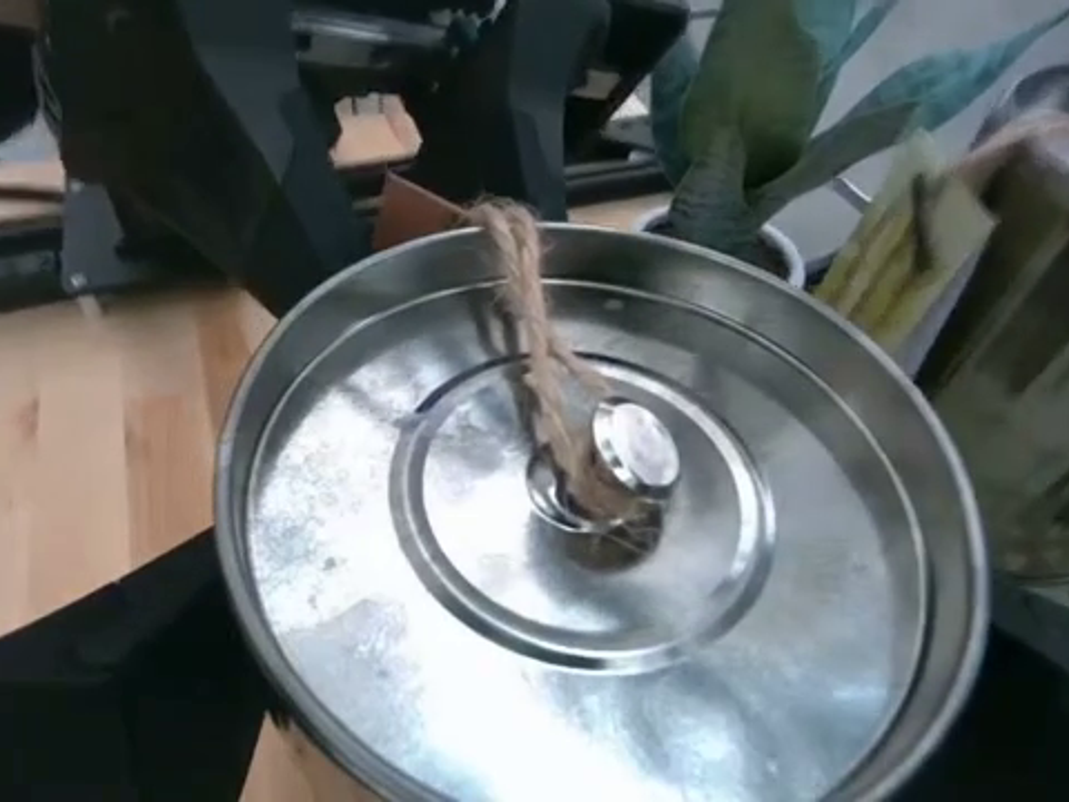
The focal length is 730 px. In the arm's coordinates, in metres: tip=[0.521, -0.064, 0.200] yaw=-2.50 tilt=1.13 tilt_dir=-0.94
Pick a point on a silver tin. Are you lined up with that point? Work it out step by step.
Silver tin: at (600, 524)
Spot straight below the gripper: (548, 528)
Offset right in the picture ~ 0.001 m
Offset up in the picture ~ -0.021 m
Picture right, in the arm's axes = (cos(yaw), sin(yaw)) = (cos(-2.50), sin(-2.50)) = (-0.801, -0.598)
Picture up, in the arm's axes = (-sin(yaw), cos(yaw)) = (0.598, -0.801)
Move = offset right * picture right + offset up * picture up = 0.001 * (-0.801, -0.598) + (-0.021) * (0.598, -0.801) = (-0.013, 0.016) m
New position = tip + move = (0.521, -0.064) + (-0.013, 0.016) = (0.508, -0.048) m
Distance to move = sqrt((-0.013)**2 + 0.016**2) = 0.021 m
Lined up (within 0.02 m)? 0.021 >= 0.02, so no
